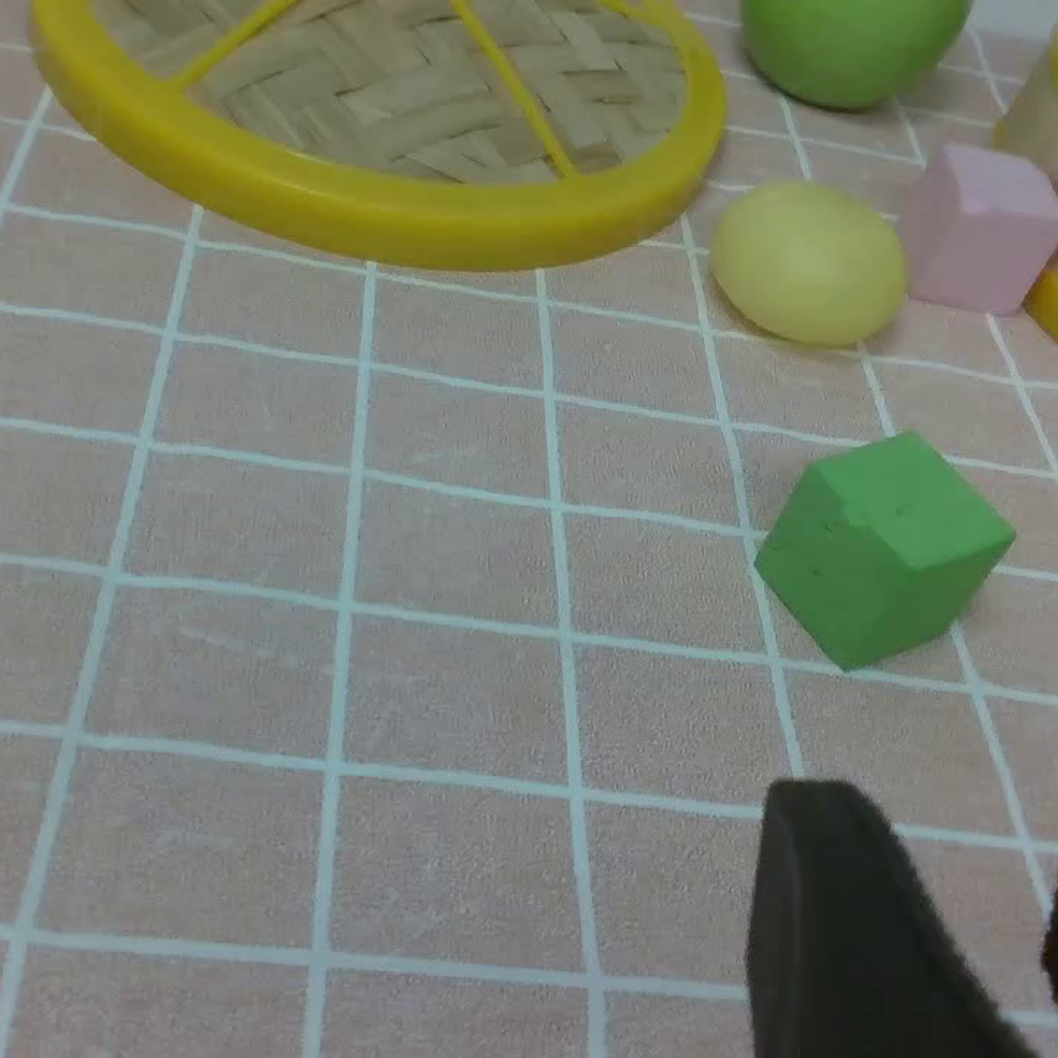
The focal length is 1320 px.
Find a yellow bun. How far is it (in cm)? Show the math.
Pixel: (805, 247)
Edges: (718, 225), (903, 302)
Apparent span = √((903 - 718)² + (302 - 225)²) = 200 px
Real span ≈ 5.4 cm
Distance = focal length × real span / apparent span = 1320 × 5.4 / 200 = 35.6 cm
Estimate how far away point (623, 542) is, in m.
0.296
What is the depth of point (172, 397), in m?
0.292
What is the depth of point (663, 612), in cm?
28.5
